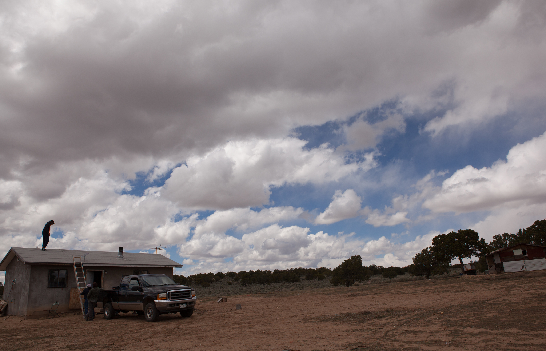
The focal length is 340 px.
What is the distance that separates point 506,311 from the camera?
11551 mm

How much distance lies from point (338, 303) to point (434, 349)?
12.3 m

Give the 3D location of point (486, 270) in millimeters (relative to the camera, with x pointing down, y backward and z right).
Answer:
(13413, -48336, 30121)

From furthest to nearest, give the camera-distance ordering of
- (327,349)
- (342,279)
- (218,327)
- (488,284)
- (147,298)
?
(342,279) → (488,284) → (147,298) → (218,327) → (327,349)

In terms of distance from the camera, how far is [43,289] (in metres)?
18.6

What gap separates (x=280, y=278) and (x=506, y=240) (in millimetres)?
44898

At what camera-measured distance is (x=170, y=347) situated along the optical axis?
29.6 ft

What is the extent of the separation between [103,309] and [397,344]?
15.1 metres

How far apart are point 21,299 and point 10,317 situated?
1.22 m

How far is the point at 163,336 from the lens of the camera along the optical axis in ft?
35.6

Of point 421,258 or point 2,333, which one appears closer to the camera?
point 2,333

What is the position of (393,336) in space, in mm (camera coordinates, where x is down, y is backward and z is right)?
(4193, -8900, 3137)

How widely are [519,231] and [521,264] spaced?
29.0 m

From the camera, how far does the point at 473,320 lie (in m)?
10.2

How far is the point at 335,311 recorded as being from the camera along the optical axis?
15214mm

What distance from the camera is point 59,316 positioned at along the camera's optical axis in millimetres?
18407

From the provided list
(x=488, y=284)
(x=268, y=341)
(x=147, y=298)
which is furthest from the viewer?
(x=488, y=284)

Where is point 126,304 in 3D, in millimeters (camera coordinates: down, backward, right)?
(6078, -15943, -6911)

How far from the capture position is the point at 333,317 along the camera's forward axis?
13.5 metres

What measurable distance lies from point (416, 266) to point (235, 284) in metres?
30.2

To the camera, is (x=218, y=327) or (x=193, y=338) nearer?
(x=193, y=338)

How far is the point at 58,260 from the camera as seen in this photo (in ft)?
63.1

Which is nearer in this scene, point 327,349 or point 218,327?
point 327,349
